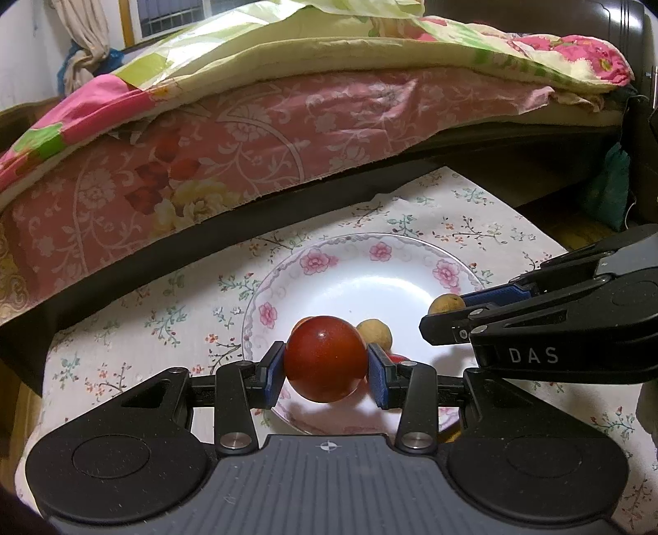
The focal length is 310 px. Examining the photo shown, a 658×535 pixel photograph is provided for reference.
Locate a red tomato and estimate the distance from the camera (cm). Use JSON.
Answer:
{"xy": [325, 364], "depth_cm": 12.4}

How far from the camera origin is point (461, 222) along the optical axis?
1.050ft

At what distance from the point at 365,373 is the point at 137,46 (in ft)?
9.58

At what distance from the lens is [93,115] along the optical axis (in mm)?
183

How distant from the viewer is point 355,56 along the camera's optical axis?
0.28m

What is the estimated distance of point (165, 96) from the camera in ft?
0.68

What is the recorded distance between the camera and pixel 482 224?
0.32 meters

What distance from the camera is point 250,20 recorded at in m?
0.26

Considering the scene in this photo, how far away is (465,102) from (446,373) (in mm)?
354

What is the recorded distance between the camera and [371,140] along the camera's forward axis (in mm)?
311

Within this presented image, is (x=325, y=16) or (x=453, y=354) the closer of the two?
(x=453, y=354)

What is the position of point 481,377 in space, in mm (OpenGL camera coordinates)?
(52, -33, -90)

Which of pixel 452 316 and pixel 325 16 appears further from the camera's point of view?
pixel 325 16

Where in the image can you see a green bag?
(609, 189)

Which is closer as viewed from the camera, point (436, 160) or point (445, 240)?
point (445, 240)

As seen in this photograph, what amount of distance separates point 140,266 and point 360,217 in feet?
0.81

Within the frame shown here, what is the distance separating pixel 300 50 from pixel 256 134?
0.11 m

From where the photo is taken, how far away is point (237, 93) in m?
0.26

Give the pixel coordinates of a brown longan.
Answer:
[446,303]

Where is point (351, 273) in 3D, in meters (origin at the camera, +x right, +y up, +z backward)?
(0.020, 0.004, -0.269)
